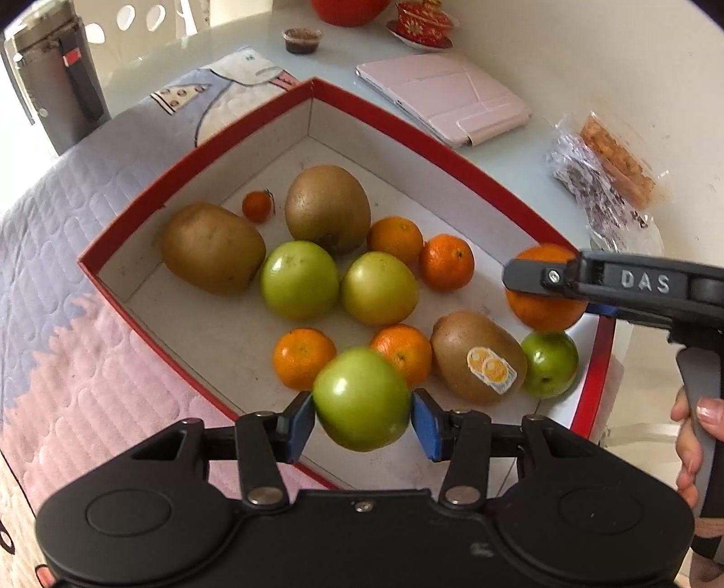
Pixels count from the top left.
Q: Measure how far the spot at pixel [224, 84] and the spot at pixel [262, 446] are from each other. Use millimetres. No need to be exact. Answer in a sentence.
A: From the spot at pixel [224, 84] to the spot at pixel [262, 446] it is 350 mm.
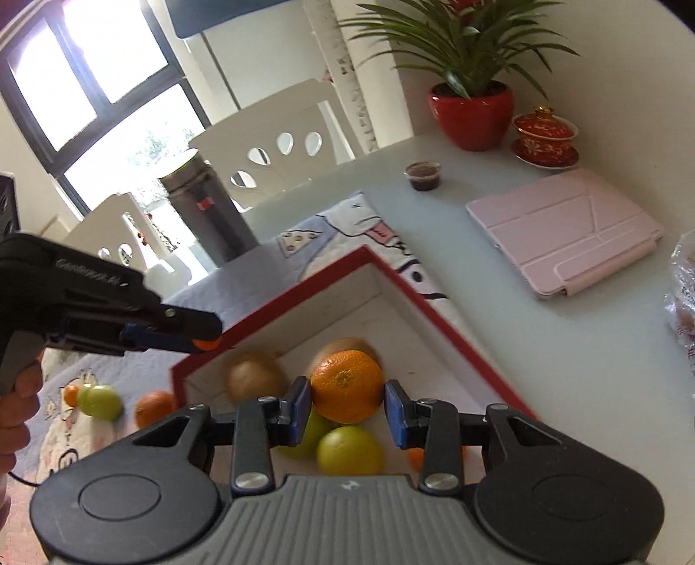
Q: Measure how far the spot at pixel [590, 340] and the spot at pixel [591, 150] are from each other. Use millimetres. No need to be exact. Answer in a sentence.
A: From the spot at pixel [590, 340] to the spot at pixel [591, 150] it is 343 mm.
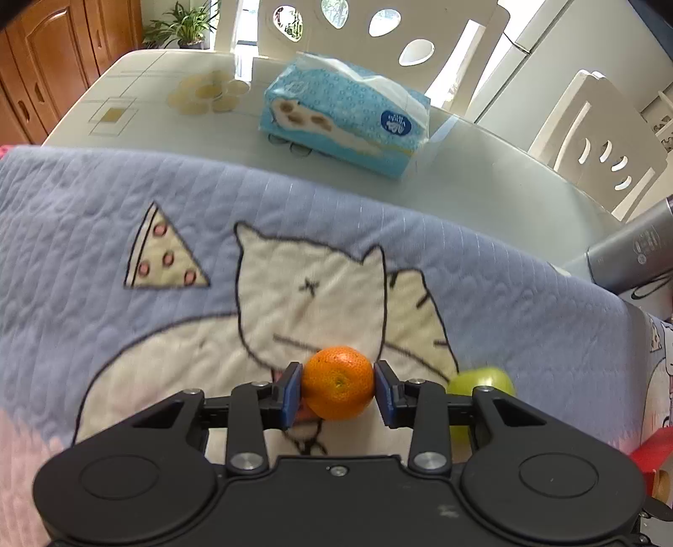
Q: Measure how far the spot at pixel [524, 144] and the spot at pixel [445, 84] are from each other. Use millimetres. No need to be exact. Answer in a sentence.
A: From the spot at pixel [524, 144] to the spot at pixel [445, 84] it is 651 mm.
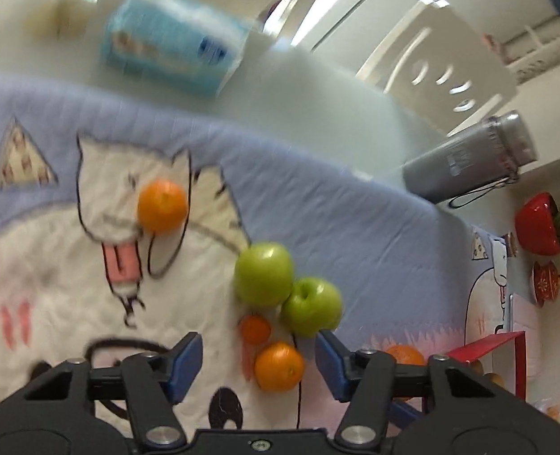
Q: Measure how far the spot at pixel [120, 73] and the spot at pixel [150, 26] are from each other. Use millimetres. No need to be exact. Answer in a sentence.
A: From the spot at pixel [120, 73] to the spot at pixel [150, 26] it is 58 mm.
